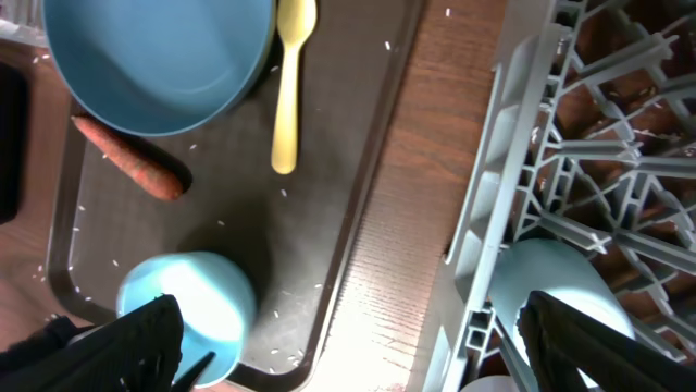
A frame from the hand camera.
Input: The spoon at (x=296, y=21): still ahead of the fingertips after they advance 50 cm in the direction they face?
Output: no
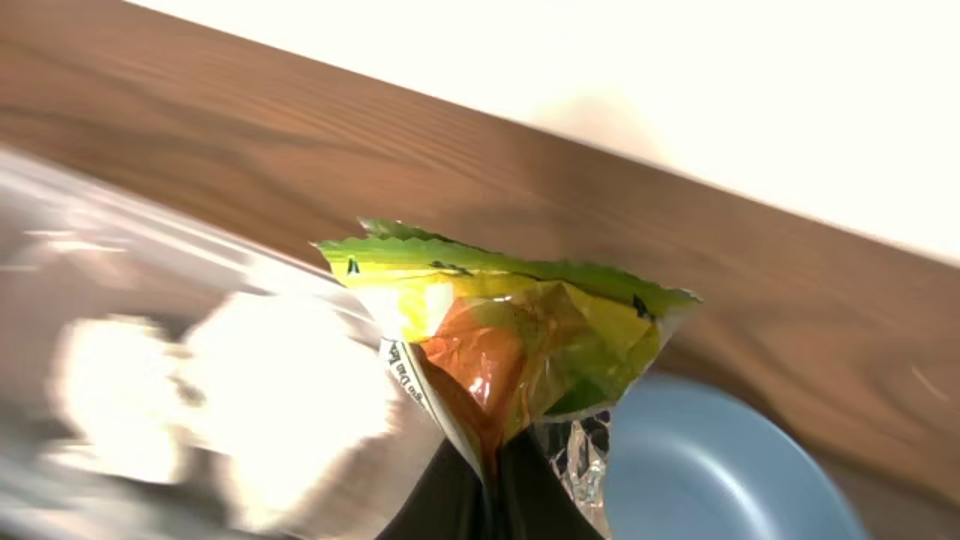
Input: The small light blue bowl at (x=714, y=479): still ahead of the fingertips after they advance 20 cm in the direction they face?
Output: no
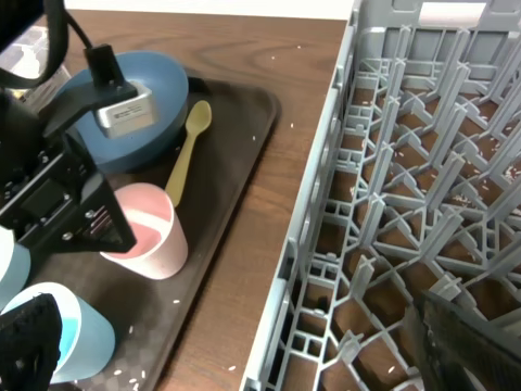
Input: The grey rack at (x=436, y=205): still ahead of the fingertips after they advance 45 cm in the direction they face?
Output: no
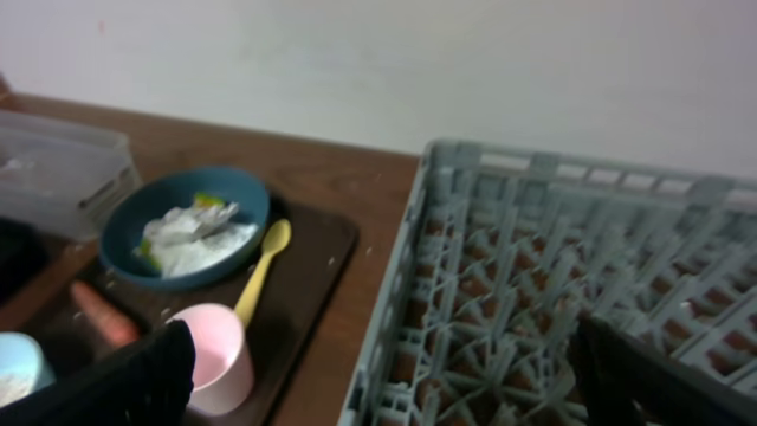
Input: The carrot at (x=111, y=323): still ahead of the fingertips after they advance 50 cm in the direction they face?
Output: no
